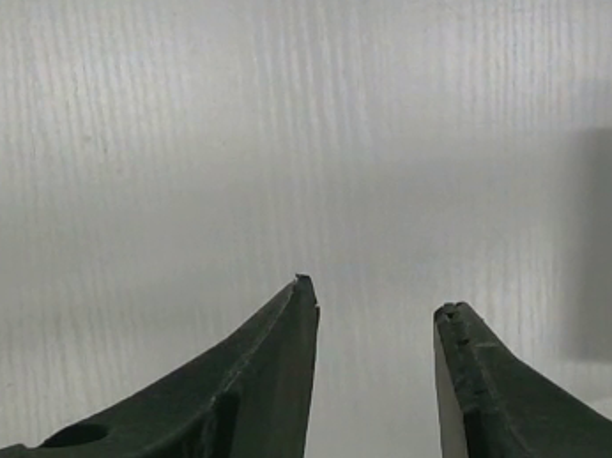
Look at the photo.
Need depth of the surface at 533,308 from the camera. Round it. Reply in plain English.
25 cm from the camera.
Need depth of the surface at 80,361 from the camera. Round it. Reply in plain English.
24 cm from the camera.
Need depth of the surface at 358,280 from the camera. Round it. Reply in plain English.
24 cm from the camera.
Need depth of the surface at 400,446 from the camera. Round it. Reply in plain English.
25 cm from the camera.
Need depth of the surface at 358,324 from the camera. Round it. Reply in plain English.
25 cm from the camera.
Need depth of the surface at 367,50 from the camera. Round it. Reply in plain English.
24 cm from the camera.
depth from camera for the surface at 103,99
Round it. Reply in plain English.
Roughly 23 cm.
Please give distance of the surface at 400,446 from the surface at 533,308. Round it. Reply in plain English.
~7 cm
